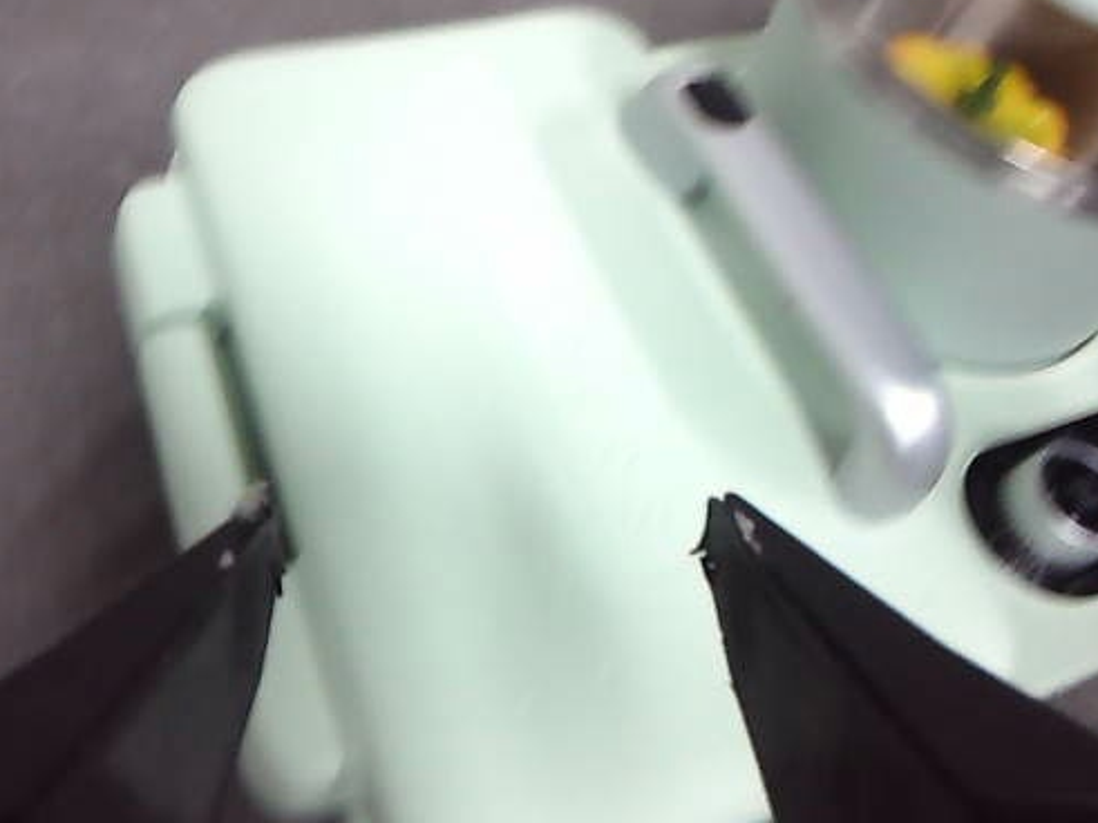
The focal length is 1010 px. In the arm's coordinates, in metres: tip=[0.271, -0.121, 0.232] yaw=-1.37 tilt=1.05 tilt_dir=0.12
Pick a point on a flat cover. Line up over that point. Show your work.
Flat cover: pixel (479, 332)
Where the gripper would land: (427, 781)
Gap right in the picture: about 0.010 m
Gap up in the picture: about 0.111 m
Picture right, in the arm's axes = (cos(yaw), sin(yaw)) = (cos(-1.37), sin(-1.37)) = (0.199, -0.980)
Picture up, in the arm's axes = (-sin(yaw), cos(yaw)) = (0.980, 0.199)
Move = gap right * picture right + gap up * picture up = 0.010 * (0.199, -0.980) + 0.111 * (0.980, 0.199) = (0.111, 0.012) m
New position = tip + move = (0.271, -0.121) + (0.111, 0.012) = (0.382, -0.109) m
Distance to move = sqrt(0.111^2 + 0.012^2) = 0.112 m
Already lined up (within 0.02 m)? 0.112 >= 0.02, so no
